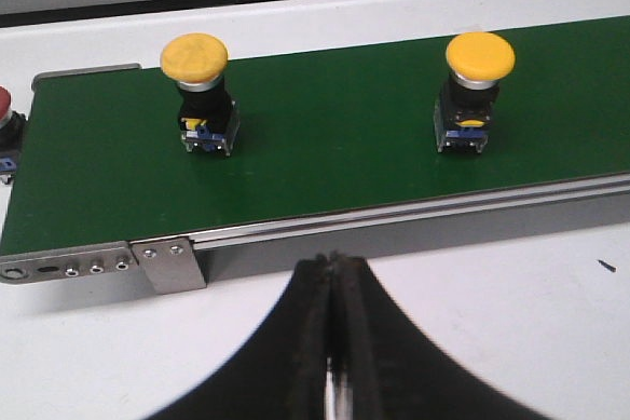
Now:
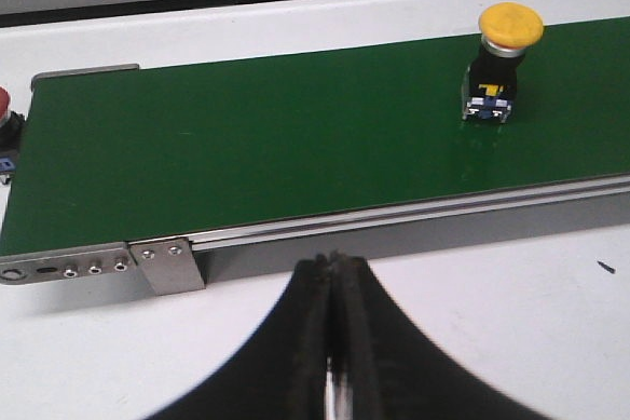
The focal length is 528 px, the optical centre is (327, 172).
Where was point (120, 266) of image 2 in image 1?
[121, 265]
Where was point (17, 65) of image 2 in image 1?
[19, 65]
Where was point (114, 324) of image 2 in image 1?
[116, 323]
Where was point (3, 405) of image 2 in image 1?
[5, 404]
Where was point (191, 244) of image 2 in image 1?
[192, 243]
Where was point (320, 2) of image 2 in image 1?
[320, 2]
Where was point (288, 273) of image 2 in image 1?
[289, 273]
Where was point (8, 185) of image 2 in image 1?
[9, 184]
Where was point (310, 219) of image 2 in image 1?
[310, 219]
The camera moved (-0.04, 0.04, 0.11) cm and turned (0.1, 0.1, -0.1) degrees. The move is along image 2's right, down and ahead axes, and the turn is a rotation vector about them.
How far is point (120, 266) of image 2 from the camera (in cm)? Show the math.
In image 1: (121, 265)
Lens distortion: small
Corrected for the turn = (121, 265) rotated by (-0.1, -0.1, 0.1) degrees = (120, 266)
Disparity in x = 120 - 120 = 0 px, too small to triangulate
Depth ~ 31.9 cm
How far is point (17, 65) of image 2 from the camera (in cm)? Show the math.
In image 1: (19, 65)
Lens distortion: small
Corrected for the turn = (19, 65) rotated by (-0.1, -0.1, 0.1) degrees = (18, 65)
Disparity in x = 18 - 17 = 1 px, too small to triangulate
Depth ~ 50.1 cm
